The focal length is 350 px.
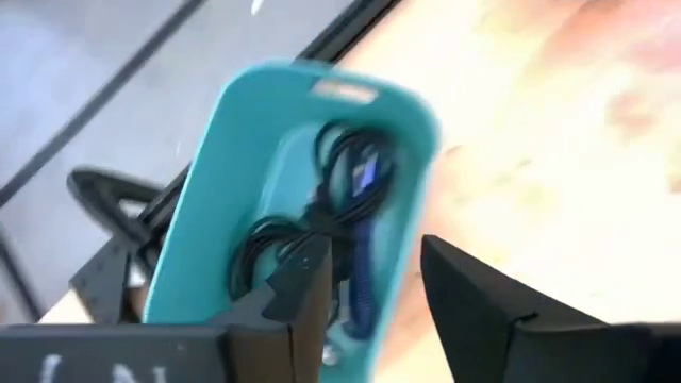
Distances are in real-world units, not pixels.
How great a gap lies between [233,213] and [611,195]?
281mm

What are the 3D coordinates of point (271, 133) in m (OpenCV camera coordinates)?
(-0.059, -0.051, 0.287)

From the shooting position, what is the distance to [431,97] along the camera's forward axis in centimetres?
28.0

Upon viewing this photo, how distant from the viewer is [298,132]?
0.298 m

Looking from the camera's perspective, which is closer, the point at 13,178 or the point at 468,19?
the point at 468,19

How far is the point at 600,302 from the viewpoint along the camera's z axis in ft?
0.763

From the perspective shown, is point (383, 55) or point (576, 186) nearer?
point (576, 186)

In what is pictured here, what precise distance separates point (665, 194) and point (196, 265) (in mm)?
338

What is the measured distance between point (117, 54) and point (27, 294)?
37.03 inches

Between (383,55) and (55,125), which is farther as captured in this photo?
(55,125)

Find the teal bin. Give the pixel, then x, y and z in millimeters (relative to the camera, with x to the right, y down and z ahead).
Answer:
(213,138), at (-92, -40, 244)

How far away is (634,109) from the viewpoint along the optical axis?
0.246 m

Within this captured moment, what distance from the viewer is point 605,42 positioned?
25.6 centimetres

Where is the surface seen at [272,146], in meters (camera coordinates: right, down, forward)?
(-0.060, -0.041, 0.295)

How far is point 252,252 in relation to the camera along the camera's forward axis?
11.28 inches

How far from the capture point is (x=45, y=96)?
1377mm

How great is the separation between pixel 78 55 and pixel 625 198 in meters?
1.780

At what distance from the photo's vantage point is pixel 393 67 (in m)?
0.290
